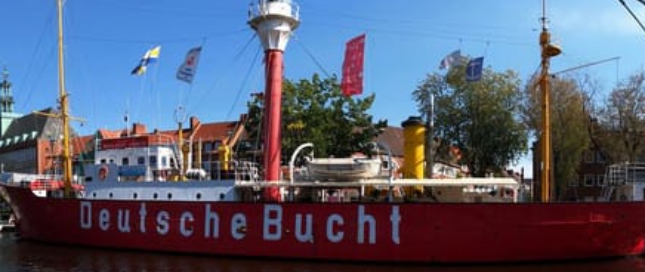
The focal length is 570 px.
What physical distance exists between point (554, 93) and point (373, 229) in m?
27.3

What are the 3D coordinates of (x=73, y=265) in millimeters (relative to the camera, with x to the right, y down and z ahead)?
(-10787, 5604, 23471)

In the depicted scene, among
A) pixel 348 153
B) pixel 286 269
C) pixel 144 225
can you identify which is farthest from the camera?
pixel 348 153

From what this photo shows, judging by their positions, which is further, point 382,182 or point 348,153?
point 348,153

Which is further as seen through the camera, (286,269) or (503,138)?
(503,138)

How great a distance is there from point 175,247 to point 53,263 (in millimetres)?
5567

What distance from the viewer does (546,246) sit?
80.4 feet

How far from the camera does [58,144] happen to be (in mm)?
75908

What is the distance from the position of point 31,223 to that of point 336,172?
807 inches

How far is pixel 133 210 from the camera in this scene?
27.7 metres

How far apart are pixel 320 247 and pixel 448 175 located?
10937 mm

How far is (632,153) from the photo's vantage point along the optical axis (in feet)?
160

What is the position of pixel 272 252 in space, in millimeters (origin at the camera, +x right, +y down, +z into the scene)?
(-2247, 5164, 25110)

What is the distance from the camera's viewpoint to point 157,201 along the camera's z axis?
27179 millimetres

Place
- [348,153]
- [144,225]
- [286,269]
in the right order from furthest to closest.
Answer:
[348,153] → [144,225] → [286,269]

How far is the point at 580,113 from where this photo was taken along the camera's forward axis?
45254 millimetres

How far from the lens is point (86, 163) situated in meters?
31.8

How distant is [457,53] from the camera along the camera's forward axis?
29887mm

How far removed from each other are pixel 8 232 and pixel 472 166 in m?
39.1

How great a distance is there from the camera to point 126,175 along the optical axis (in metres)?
29.7

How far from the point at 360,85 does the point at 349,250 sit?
7333 millimetres

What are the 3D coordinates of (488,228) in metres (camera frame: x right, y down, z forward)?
(6.57, 3.75, 23.86)

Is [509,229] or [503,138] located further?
[503,138]
